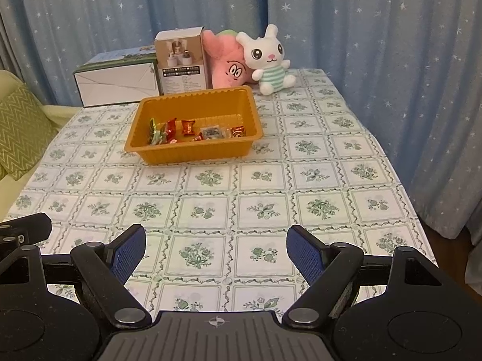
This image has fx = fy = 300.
Operator: How far is the zigzag cushion at [15, 127] from the orange tray at [224, 107]? Measure in inches.
Robot: 43.6 in
Operator: The orange tray less wide than 20 in?
Robot: yes
Operator: How far is the orange tray from me, looking through this camera? Measure in inches.
Robot: 28.5 in
